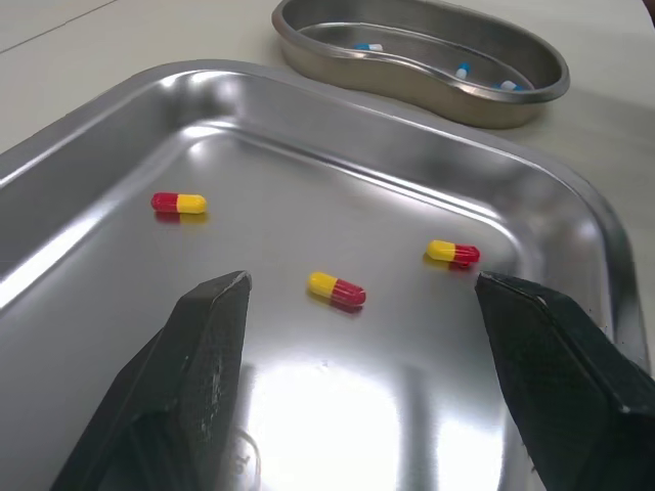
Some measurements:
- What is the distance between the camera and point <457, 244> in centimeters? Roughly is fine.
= 16
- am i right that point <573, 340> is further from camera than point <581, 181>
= No
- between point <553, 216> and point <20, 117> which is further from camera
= point <20, 117>
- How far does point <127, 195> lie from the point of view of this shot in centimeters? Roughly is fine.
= 16
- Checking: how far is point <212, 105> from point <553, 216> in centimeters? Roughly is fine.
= 16
